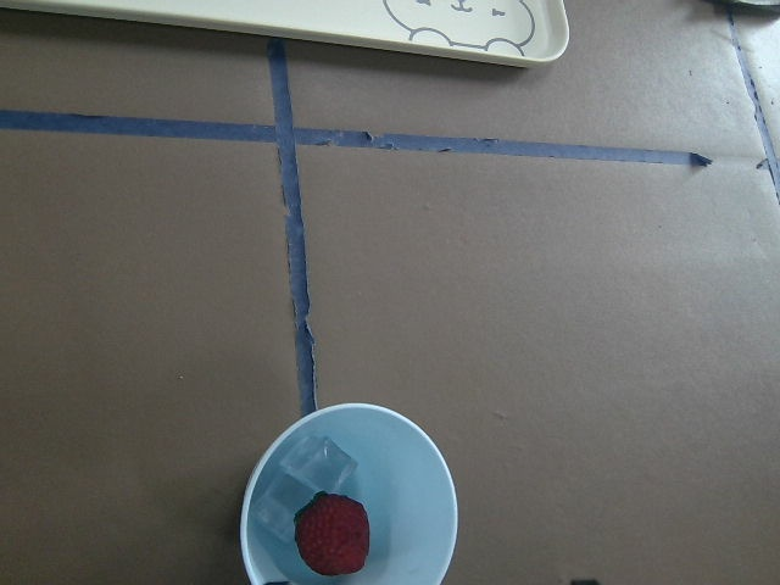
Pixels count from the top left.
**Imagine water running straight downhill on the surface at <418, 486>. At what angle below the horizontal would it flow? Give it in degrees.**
About 78°.

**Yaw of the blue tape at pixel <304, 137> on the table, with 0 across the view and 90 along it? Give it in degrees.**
About 8°.

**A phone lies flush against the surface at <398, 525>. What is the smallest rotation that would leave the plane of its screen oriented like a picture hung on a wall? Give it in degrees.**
About 12°.

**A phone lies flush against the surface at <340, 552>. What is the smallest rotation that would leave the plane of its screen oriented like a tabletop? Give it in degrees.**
About 9°.

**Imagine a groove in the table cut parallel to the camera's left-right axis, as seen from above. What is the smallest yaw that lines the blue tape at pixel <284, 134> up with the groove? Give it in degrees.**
About 82°.

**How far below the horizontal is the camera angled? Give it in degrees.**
About 65°.

